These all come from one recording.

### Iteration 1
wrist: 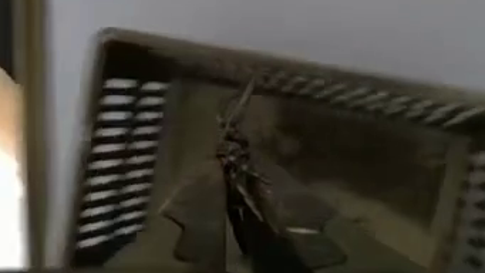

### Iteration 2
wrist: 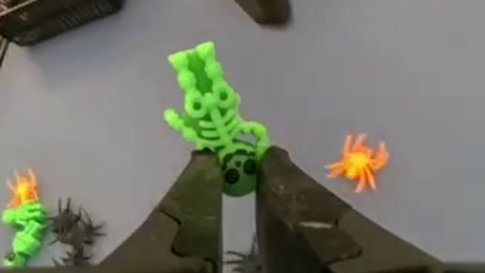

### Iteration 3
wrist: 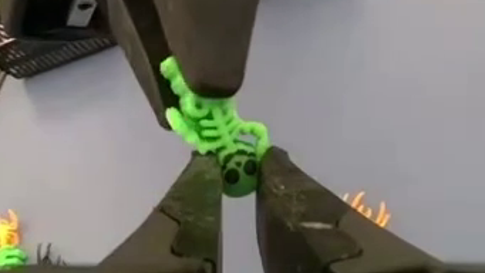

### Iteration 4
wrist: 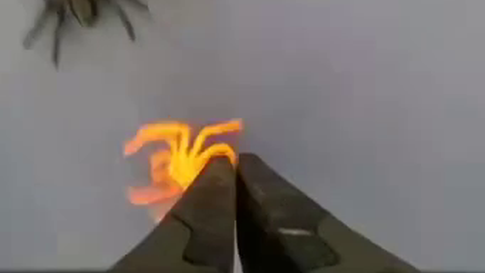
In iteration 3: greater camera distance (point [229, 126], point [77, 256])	point [77, 256]
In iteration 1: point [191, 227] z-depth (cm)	7.0
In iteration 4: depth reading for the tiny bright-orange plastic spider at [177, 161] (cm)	11.4
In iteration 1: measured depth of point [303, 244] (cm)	6.8
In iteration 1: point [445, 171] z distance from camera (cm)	17.9
